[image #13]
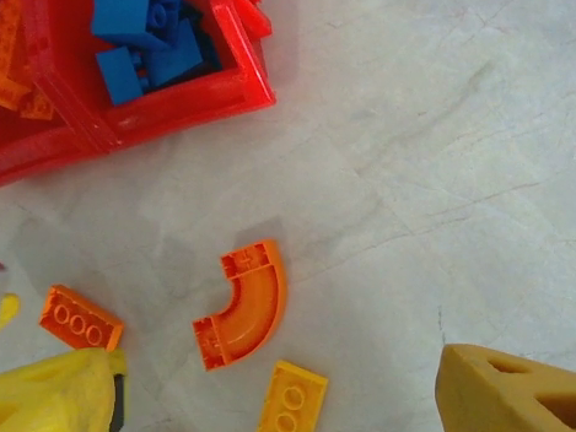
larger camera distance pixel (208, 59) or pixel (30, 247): Pixel (30, 247).
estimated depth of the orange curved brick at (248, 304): 297mm.
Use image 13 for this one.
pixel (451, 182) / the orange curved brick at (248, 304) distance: 138mm.
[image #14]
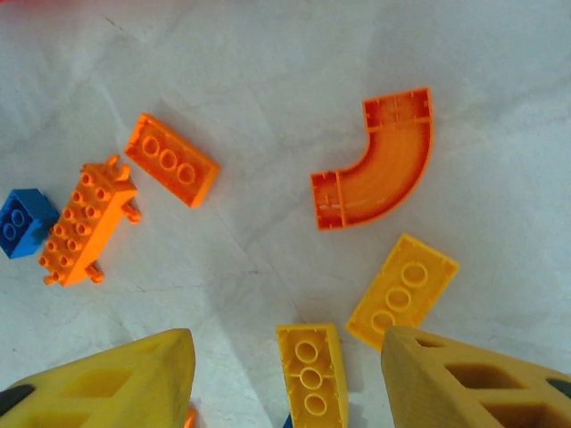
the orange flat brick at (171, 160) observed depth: 227mm.
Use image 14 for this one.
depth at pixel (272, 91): 208mm.
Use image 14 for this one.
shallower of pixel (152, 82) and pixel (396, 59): Pixel (396, 59).
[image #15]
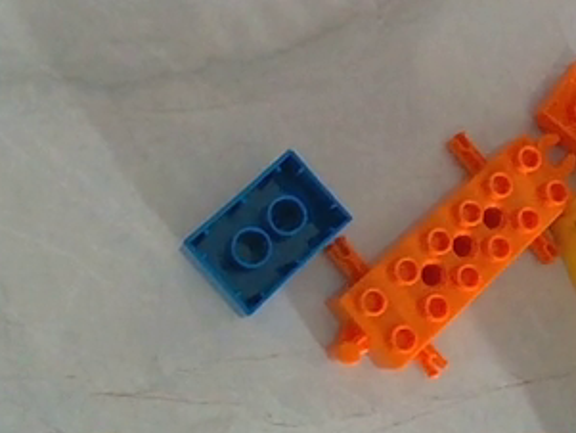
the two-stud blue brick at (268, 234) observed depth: 250mm.
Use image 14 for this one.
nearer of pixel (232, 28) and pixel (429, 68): Pixel (429, 68).
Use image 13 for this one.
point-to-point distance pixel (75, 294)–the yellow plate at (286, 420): 176mm.
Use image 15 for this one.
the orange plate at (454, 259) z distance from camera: 263mm.
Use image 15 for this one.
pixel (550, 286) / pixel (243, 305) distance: 125mm.
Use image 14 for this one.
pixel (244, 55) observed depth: 211mm.
